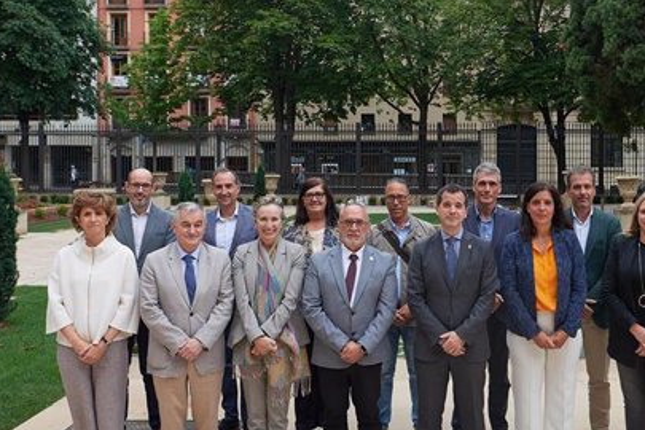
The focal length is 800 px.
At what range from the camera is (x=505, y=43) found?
36.2m

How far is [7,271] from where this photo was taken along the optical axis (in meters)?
10.4

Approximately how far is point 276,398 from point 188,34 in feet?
114

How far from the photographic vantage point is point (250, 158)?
137 ft

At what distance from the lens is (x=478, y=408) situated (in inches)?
193

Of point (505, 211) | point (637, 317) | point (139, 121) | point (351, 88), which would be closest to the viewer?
point (637, 317)

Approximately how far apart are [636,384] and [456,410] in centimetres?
135

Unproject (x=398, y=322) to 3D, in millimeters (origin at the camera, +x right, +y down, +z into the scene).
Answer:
(520, 729, 5367)

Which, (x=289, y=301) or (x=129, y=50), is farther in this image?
(x=129, y=50)

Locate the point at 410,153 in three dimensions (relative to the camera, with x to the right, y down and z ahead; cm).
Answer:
(443, -309, 3991)

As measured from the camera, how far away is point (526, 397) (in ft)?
16.1

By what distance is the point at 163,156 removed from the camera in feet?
159

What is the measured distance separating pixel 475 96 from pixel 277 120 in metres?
9.78

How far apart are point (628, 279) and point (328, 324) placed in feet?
6.18

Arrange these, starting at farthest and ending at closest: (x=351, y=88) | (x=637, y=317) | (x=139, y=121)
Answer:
(x=139, y=121) > (x=351, y=88) > (x=637, y=317)

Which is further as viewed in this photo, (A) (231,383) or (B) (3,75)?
(B) (3,75)

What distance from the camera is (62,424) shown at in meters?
6.80

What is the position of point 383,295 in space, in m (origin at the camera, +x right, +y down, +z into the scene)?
(0.39, 0.51, 5.04)

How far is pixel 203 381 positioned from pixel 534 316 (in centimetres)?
210

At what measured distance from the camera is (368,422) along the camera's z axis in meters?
5.05

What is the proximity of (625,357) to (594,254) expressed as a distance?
825mm

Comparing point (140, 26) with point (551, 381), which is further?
point (140, 26)

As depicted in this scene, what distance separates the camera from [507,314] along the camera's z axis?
495 centimetres
